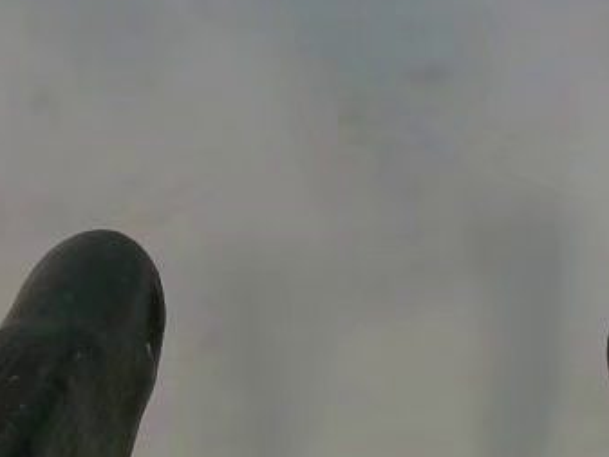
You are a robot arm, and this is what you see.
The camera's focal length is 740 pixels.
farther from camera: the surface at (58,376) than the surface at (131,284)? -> no
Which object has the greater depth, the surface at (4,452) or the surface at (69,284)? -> the surface at (69,284)
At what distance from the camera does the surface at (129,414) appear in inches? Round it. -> around 3 inches
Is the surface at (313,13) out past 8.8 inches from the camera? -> yes
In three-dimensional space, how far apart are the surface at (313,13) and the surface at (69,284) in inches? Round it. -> around 19 inches
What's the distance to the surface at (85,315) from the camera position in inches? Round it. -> around 3 inches
